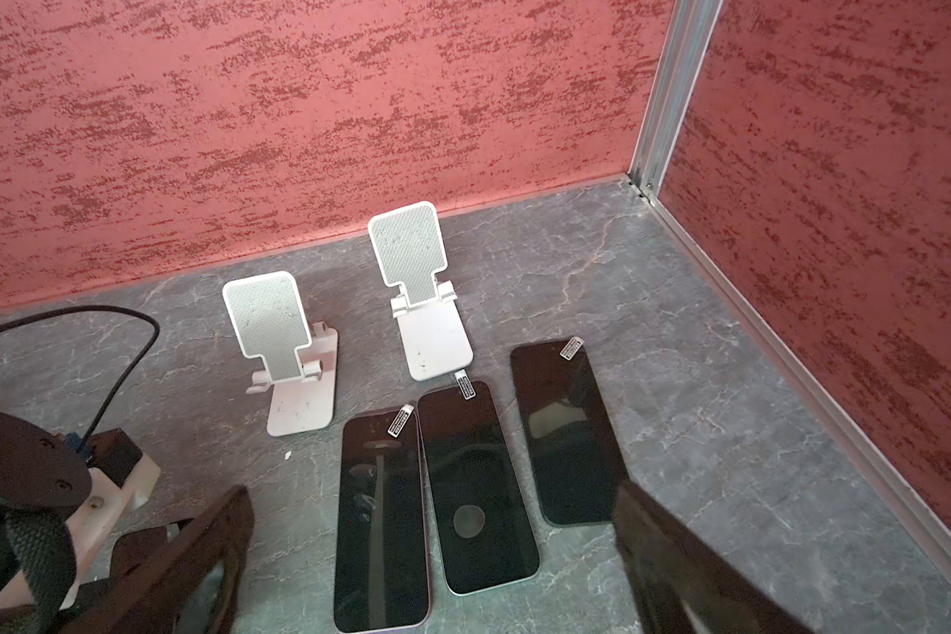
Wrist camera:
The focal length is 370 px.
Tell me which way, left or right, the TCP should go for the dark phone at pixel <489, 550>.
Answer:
Right
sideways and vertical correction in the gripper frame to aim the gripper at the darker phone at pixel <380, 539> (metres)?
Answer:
Left: 0.037 m, down: 0.195 m
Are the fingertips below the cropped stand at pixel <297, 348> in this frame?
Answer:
Yes
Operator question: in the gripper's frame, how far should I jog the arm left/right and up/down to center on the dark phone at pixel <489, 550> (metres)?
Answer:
Right: 0.045 m, down: 0.188 m
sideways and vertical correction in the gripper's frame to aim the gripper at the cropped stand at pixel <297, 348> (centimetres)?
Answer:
Left: 12.2 cm, down: 10.2 cm
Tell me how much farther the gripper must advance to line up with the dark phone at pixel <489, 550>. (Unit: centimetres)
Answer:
10.4 cm
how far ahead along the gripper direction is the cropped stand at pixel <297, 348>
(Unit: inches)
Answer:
8.8 in
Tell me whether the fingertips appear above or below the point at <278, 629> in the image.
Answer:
Above
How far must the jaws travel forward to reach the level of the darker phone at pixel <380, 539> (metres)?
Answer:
0.115 m
